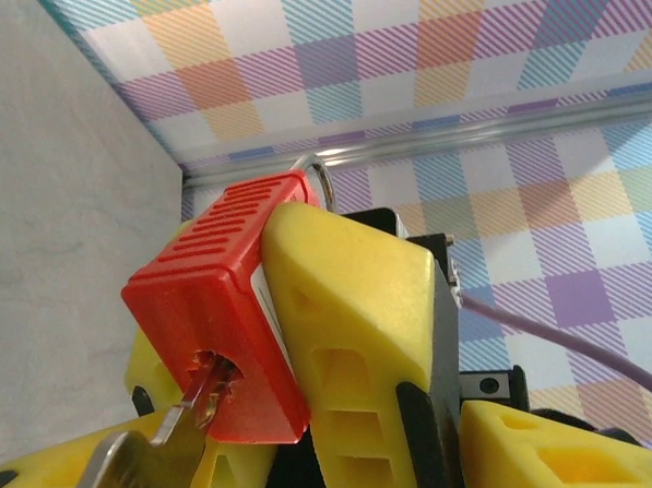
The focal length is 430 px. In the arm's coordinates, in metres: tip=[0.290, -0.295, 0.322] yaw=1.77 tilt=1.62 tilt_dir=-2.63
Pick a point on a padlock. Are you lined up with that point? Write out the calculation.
Padlock: at (218, 317)
Going straight down, the gripper lands at: (242, 440)
Gap right in the image ≈ -0.033 m
Gap up in the image ≈ -0.021 m (as if seen from straight overhead; perspective puts the point's pixel above the landing spot)
Image right, in the arm's axes = (cos(yaw), sin(yaw)) = (cos(1.77), sin(1.77)) = (-0.198, 0.980)
Image up, in the arm's axes = (-sin(yaw), cos(yaw)) = (-0.980, -0.198)
Move = gap right * image right + gap up * image up = -0.033 * (-0.198, 0.980) + (-0.021) * (-0.980, -0.198) = (0.027, -0.028) m
Goal = tip + move = (0.290, -0.295) + (0.027, -0.028) = (0.317, -0.323) m
Distance to move = sqrt(0.027^2 + (-0.028)^2) = 0.039 m
Lined up (within 0.02 m)? 0.039 >= 0.02, so no
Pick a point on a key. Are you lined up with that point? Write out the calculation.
Key: at (126, 480)
Going straight down, the gripper lands at: (242, 440)
Gap right in the image ≈ -0.015 m
Gap up in the image ≈ -0.034 m
Image right, in the arm's axes = (cos(yaw), sin(yaw)) = (cos(1.77), sin(1.77)) = (-0.198, 0.980)
Image up, in the arm's axes = (-sin(yaw), cos(yaw)) = (-0.980, -0.198)
Move = gap right * image right + gap up * image up = -0.015 * (-0.198, 0.980) + (-0.034) * (-0.980, -0.198) = (0.036, -0.008) m
Goal = tip + move = (0.290, -0.295) + (0.036, -0.008) = (0.326, -0.303) m
Distance to move = sqrt(0.036^2 + (-0.008)^2) = 0.037 m
Lined up (within 0.02 m)? 0.037 >= 0.02, so no
